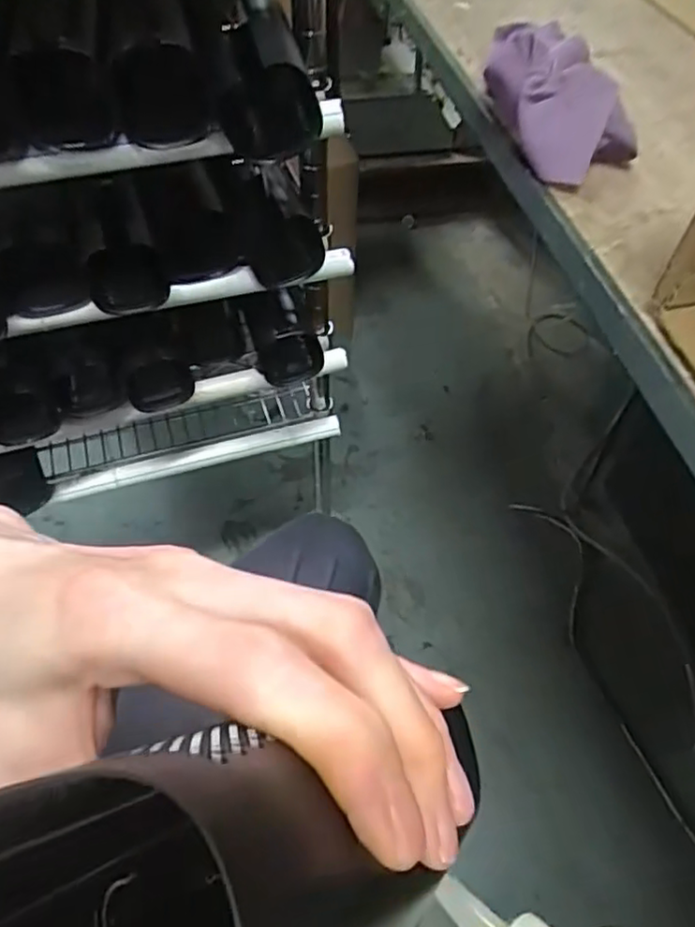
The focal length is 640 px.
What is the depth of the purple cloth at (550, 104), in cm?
45.2
